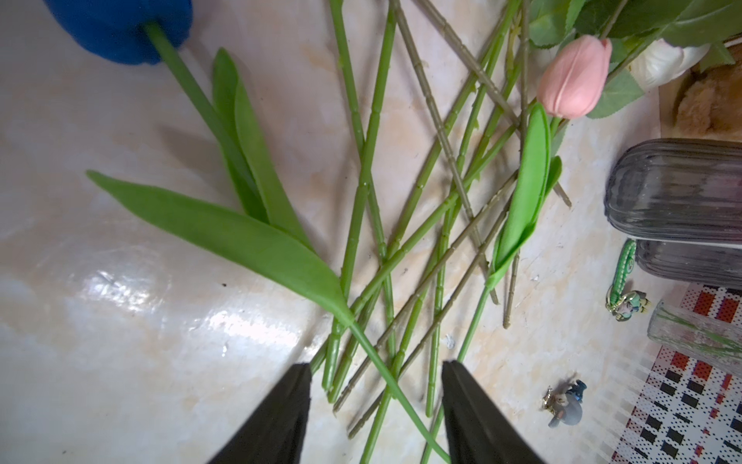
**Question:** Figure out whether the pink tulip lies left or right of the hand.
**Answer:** right

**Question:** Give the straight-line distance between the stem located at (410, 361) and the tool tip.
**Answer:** 0.101 metres

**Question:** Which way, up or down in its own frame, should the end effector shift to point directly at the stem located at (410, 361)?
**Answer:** down

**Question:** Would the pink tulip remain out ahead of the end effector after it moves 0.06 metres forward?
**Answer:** yep

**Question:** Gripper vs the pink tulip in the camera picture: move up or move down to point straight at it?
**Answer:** up

